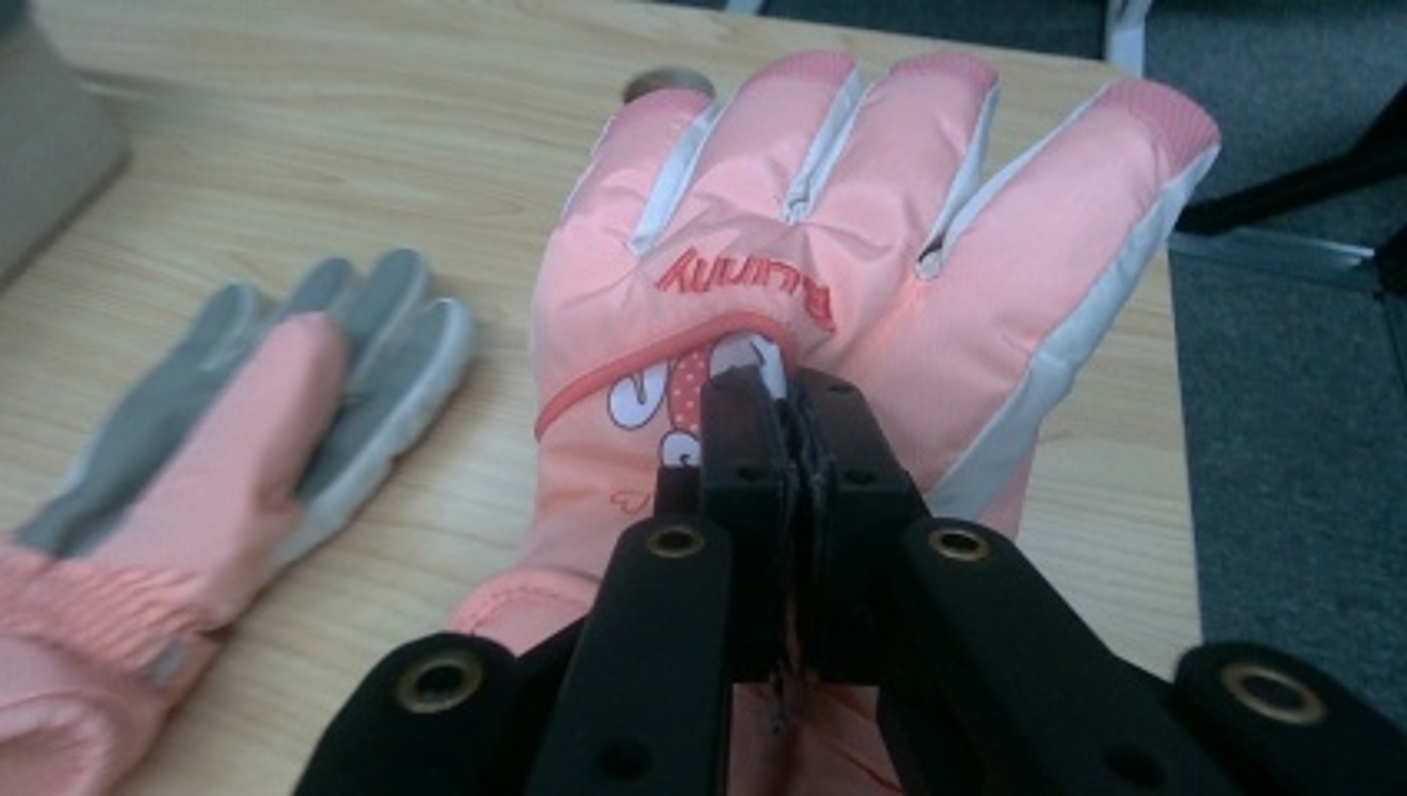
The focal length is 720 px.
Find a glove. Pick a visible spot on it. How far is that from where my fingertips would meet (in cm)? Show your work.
Where the fingertips would meet: at (759, 439), depth: about 11.2 cm
Glove: at (230, 465), depth: about 21.9 cm
Forward = object depth - fingertip depth = 21.9 - 11.2 = 10.7 cm
Right of the fingertips: about -15.3 cm
Down from the fingertips: about 1.4 cm
Distance = sqrt(forward^2 + right^2 + down^2) = sqrt(10.7^2 + (-15.3)^2 + 1.4^2) = 18.7 cm
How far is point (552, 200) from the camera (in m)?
0.348
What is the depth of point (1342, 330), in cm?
102.9
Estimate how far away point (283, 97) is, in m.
0.398
